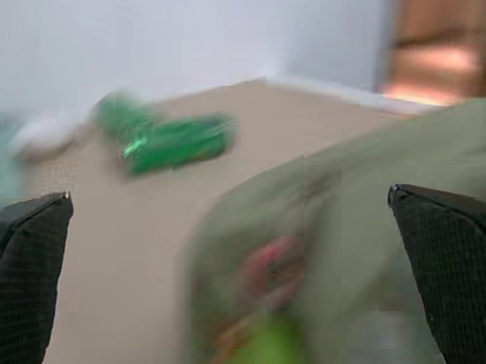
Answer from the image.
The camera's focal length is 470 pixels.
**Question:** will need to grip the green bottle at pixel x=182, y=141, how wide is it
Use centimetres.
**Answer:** Looks like 5.5cm.

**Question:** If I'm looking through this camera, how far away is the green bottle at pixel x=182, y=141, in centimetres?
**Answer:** The depth is 57.0cm.

